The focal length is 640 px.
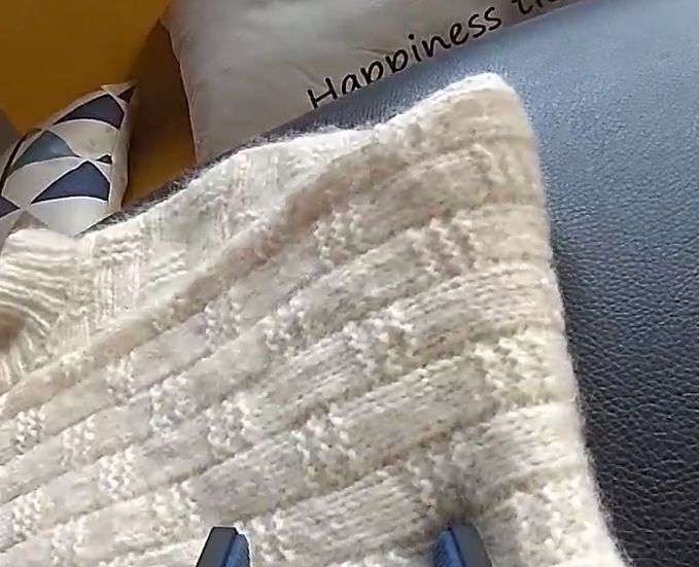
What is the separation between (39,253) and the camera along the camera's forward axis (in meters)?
0.231

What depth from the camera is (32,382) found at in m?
0.198

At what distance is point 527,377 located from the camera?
0.391 ft

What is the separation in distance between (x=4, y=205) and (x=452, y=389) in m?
0.621

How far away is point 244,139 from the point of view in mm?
516

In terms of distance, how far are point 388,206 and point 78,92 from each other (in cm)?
72.6

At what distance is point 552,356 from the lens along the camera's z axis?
0.122 m

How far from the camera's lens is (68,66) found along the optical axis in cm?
72.0

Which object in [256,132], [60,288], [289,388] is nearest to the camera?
[289,388]

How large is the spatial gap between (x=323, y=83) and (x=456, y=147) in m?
0.375

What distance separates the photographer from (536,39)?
0.712 feet

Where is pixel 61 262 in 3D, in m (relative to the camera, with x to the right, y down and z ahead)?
(-0.109, -0.010, 0.226)

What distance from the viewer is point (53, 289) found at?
0.219 meters

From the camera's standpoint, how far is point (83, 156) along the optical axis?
640 millimetres

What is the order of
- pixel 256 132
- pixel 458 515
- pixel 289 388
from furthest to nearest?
pixel 256 132 → pixel 289 388 → pixel 458 515

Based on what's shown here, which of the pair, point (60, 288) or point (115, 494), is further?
point (60, 288)

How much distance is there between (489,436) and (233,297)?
3.27 inches

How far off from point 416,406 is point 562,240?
65 millimetres

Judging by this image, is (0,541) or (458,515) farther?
(0,541)

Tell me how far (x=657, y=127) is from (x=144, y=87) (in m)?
0.687

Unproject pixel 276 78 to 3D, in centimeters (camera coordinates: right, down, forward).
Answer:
(-5.9, -17.1, 50.7)

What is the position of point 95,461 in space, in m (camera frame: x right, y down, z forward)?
(-0.071, 0.048, 0.161)

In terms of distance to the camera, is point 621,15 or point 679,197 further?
point 621,15
